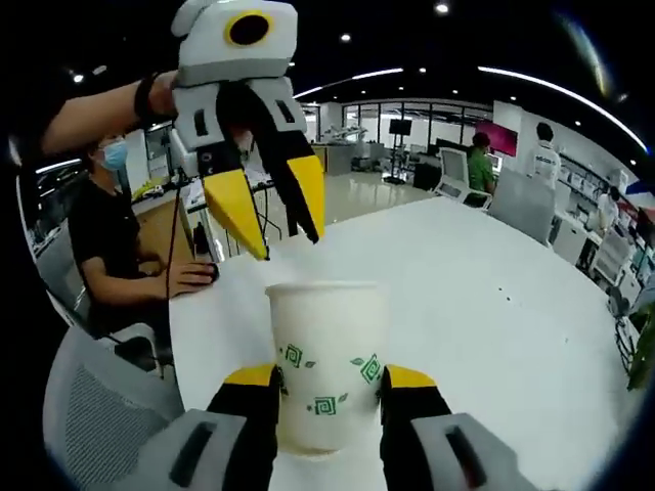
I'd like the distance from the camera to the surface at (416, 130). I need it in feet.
14 feet

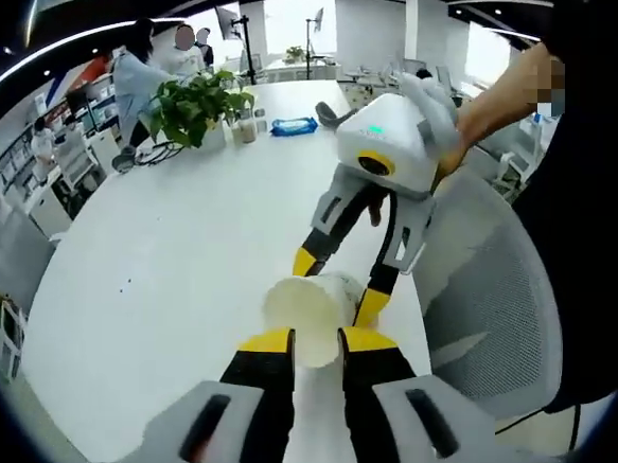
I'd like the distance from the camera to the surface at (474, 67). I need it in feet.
9 feet

